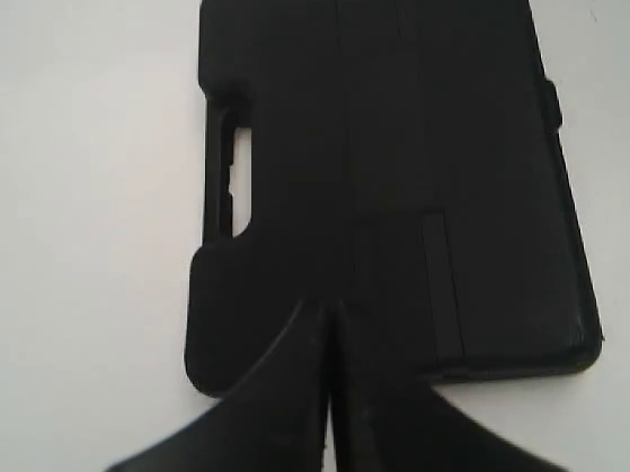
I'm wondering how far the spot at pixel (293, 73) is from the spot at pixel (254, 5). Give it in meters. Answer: roughly 0.068 m
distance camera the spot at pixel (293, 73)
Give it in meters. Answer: Close to 0.355 m.
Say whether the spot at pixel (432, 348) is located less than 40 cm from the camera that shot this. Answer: Yes.
